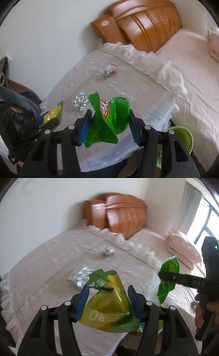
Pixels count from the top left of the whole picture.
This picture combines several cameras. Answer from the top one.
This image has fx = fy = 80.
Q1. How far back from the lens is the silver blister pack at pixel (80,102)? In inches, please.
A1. Approximately 11.6 in.

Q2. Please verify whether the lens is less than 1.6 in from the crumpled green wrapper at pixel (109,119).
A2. No.

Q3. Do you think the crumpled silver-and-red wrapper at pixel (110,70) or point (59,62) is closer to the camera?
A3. The crumpled silver-and-red wrapper at pixel (110,70).

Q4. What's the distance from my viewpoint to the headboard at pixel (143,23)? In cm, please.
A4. Approximately 48.3 cm.

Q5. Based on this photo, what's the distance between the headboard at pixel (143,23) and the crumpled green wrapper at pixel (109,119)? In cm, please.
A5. Approximately 74.7 cm.

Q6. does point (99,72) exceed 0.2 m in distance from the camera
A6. Yes.

